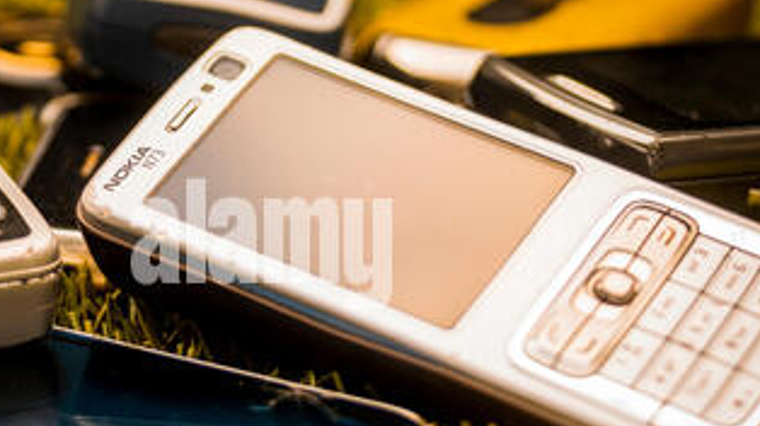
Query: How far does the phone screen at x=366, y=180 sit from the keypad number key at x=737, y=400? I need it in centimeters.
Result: The distance from the keypad number key at x=737, y=400 to the phone screen at x=366, y=180 is 6.1 cm.
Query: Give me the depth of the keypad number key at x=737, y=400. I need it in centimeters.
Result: The z-distance from the camera to the keypad number key at x=737, y=400 is 25.5 cm.
